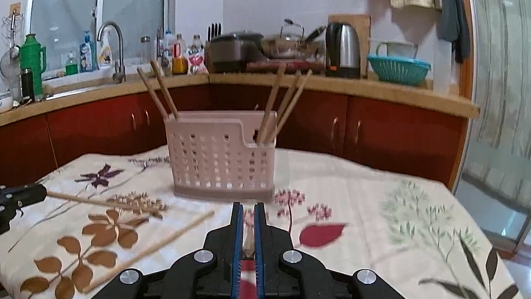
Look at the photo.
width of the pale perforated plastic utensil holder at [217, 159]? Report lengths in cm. Roughly 17.7 cm
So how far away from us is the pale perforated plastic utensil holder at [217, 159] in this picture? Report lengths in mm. Roughly 380 mm
